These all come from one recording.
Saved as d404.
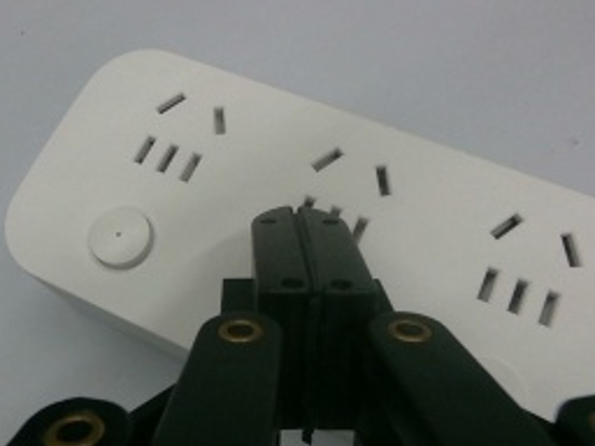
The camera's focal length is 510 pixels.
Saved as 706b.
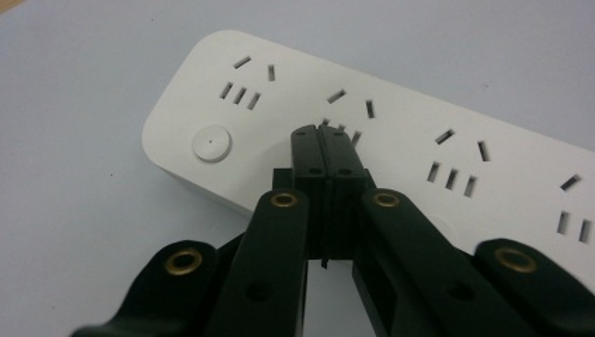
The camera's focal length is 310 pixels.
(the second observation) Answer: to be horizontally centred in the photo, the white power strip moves left.
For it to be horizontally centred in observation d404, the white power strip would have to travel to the left.
